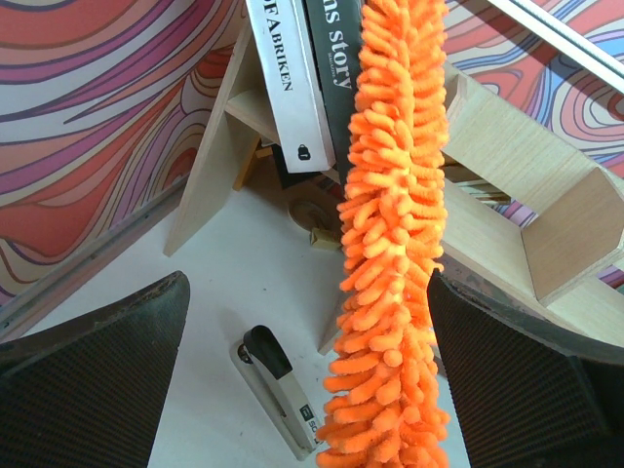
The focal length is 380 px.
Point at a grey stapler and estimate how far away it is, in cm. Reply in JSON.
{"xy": [258, 356], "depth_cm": 43.1}
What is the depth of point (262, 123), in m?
0.378
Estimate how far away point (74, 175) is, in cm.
42.4
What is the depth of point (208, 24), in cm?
49.0
